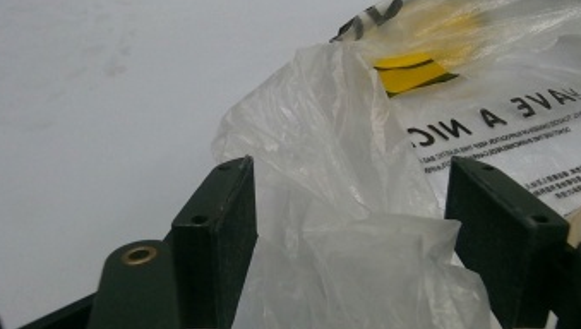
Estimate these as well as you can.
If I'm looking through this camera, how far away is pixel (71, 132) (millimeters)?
203 mm

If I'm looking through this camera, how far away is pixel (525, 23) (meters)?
0.189 m

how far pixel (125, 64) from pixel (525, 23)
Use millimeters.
237 mm

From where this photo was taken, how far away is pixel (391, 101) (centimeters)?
22.5 cm

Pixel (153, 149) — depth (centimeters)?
19.6 cm

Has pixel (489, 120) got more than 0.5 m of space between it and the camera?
no

